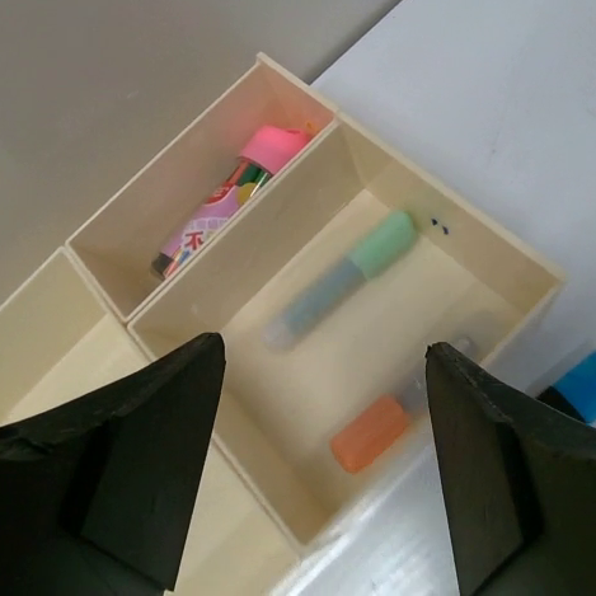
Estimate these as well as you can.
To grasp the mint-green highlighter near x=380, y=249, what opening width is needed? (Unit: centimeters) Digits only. 2.2
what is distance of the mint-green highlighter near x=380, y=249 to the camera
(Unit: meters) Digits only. 0.310
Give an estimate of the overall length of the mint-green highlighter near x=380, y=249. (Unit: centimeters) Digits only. 11.9
